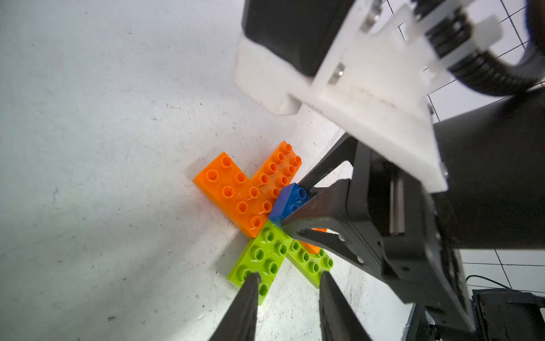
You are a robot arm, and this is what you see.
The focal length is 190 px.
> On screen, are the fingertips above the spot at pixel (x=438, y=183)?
No.
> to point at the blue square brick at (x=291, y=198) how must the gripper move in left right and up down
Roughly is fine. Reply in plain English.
The lateral and vertical move bringing the gripper in line with the blue square brick at (x=291, y=198) is 1 centimetre right and 0 centimetres up.
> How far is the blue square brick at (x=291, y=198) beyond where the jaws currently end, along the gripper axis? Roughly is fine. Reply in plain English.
The approach-axis offset between the TCP and the blue square brick at (x=291, y=198) is 6 centimetres.
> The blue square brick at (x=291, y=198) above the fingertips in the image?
Yes.
